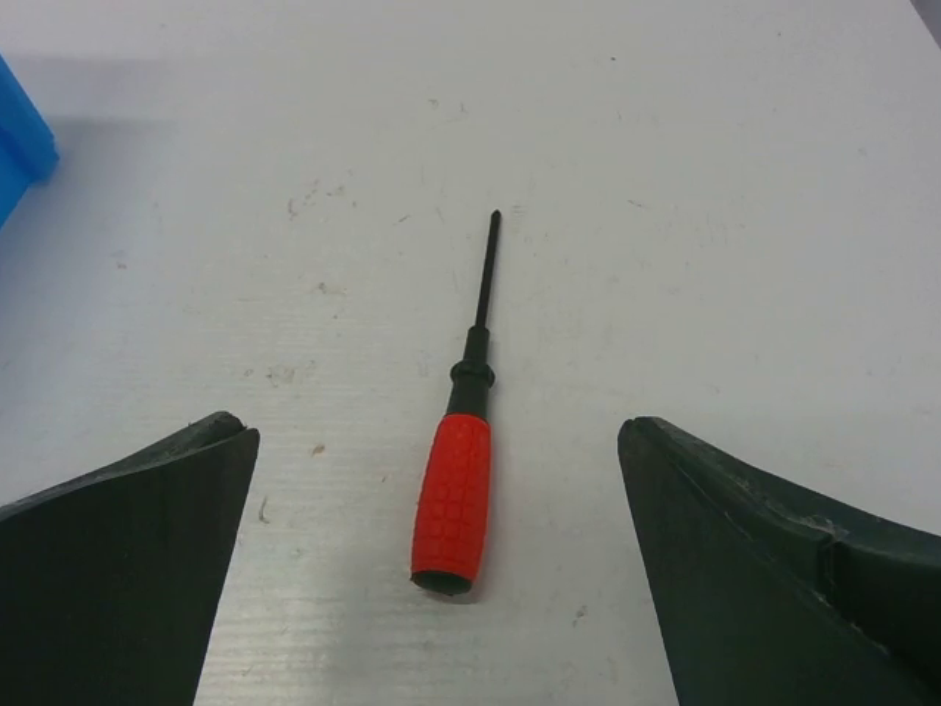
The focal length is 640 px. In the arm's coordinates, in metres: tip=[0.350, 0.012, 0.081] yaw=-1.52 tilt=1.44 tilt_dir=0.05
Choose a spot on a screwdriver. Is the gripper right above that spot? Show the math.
Screwdriver: at (450, 521)
Spot straight below the gripper: (445, 510)
Offset right in the picture ≈ 0.002 m
Offset up in the picture ≈ -0.004 m
Picture right, in the arm's axes = (cos(yaw), sin(yaw)) = (cos(-1.52), sin(-1.52)) = (0.051, -0.999)
Picture up, in the arm's axes = (-sin(yaw), cos(yaw)) = (0.999, 0.051)
Move = offset right × picture right + offset up × picture up = 0.002 × (0.051, -0.999) + (-0.004) × (0.999, 0.051) = (-0.004, -0.002) m
New position = tip + move = (0.350, 0.012) + (-0.004, -0.002) = (0.346, 0.010) m
Distance to move = √((-0.004)² + (-0.002)²) = 0.004 m
Lined up (within 0.02 m)? 0.004 < 0.02, so yes
